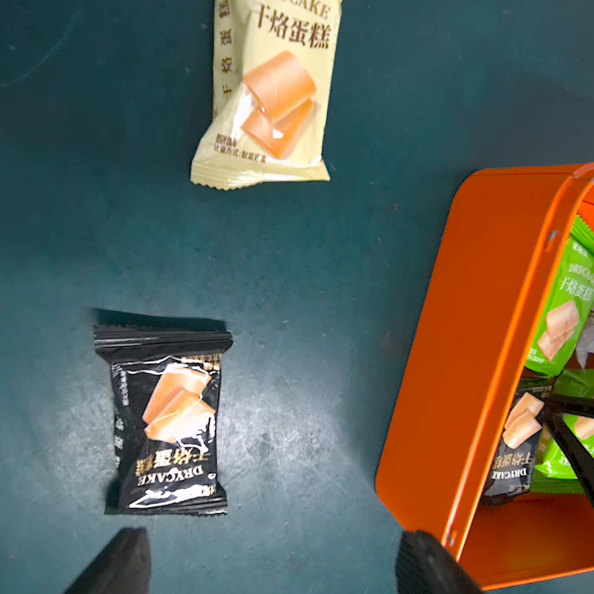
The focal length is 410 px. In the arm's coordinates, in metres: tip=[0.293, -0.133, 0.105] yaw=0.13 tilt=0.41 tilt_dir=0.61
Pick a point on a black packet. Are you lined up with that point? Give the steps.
Black packet: at (166, 364)
Spot straight below the gripper: (207, 405)
Gap right in the picture ≈ -0.015 m
Gap up in the picture ≈ 0.018 m
Picture right, in the arm's axes = (cos(yaw), sin(yaw)) = (cos(0.13), sin(0.13)) = (0.992, 0.130)
Picture up, in the arm's axes = (-sin(yaw), cos(yaw)) = (-0.130, 0.992)
Move = gap right × picture right + gap up × picture up = -0.015 × (0.992, 0.130) + 0.018 × (-0.130, 0.992) = (-0.017, 0.016) m
Target = tip + move = (0.293, -0.133) + (-0.017, 0.016) = (0.276, -0.117) m
Distance to move = √((-0.017)² + 0.016²) = 0.023 m
Lined up (within 0.02 m)? 0.023 ≥ 0.02, so no
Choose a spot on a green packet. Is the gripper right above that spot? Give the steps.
Green packet: at (580, 270)
Spot straight below the gripper: (207, 405)
Gap right in the picture ≈ 0.204 m
Gap up in the picture ≈ 0.039 m
Picture right, in the arm's axes = (cos(yaw), sin(yaw)) = (cos(0.13), sin(0.13)) = (0.992, 0.130)
Picture up, in the arm's axes = (-sin(yaw), cos(yaw)) = (-0.130, 0.992)
Move = gap right × picture right + gap up × picture up = 0.204 × (0.992, 0.130) + 0.039 × (-0.130, 0.992) = (0.197, 0.065) m
Target = tip + move = (0.293, -0.133) + (0.197, 0.065) = (0.490, -0.068) m
Distance to move = √(0.197² + 0.065²) = 0.207 m
Lined up (within 0.02 m)? 0.207 ≥ 0.02, so no
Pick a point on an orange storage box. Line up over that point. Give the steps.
Orange storage box: at (535, 539)
Spot straight below the gripper: (207, 405)
Gap right in the picture ≈ 0.181 m
Gap up in the picture ≈ -0.103 m
Picture right, in the arm's axes = (cos(yaw), sin(yaw)) = (cos(0.13), sin(0.13)) = (0.992, 0.130)
Picture up, in the arm's axes = (-sin(yaw), cos(yaw)) = (-0.130, 0.992)
Move = gap right × picture right + gap up × picture up = 0.181 × (0.992, 0.130) + (-0.103) × (-0.130, 0.992) = (0.193, -0.079) m
Target = tip + move = (0.293, -0.133) + (0.193, -0.079) = (0.486, -0.212) m
Distance to move = √(0.193² + (-0.079)²) = 0.209 m
Lined up before the move (within 0.02 m)? 0.209 ≥ 0.02, so no
